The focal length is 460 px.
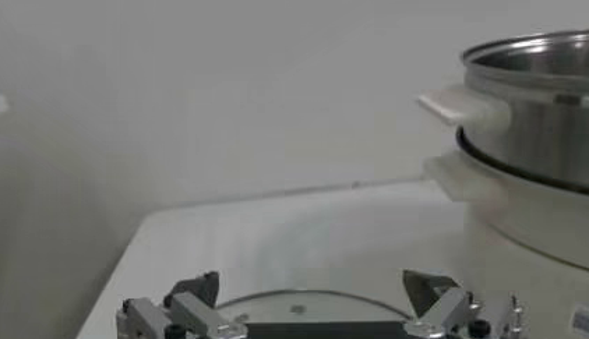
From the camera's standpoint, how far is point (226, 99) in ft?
2.157

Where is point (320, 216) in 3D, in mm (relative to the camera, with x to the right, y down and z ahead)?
(35, 65, 631)

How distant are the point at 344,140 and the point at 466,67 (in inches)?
12.94

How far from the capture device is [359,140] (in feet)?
2.271

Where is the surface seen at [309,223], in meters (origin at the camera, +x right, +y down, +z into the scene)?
(0.019, 0.073, 0.616)

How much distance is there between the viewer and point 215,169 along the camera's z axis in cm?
69.3

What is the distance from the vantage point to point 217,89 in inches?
25.65

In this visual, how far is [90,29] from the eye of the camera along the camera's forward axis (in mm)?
613

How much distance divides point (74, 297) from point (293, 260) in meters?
0.443

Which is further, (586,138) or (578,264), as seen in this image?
(578,264)

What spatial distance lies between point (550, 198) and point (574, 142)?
42mm

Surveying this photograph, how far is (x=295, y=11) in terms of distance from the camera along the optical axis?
2.038ft

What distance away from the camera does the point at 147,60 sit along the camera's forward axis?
24.85 inches

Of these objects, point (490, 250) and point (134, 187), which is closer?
point (490, 250)

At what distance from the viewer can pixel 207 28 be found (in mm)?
621

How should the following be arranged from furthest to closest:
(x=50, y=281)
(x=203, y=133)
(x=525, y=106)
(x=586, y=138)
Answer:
(x=50, y=281) > (x=203, y=133) > (x=525, y=106) > (x=586, y=138)

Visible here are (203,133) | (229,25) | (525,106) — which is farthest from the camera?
(203,133)

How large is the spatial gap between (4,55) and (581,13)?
802 millimetres

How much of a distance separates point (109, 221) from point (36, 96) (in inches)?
8.28

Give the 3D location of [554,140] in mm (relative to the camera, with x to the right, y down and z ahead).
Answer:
(166, -19, 292)

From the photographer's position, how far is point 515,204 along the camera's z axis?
33.3cm

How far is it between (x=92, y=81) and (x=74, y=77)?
2.5cm
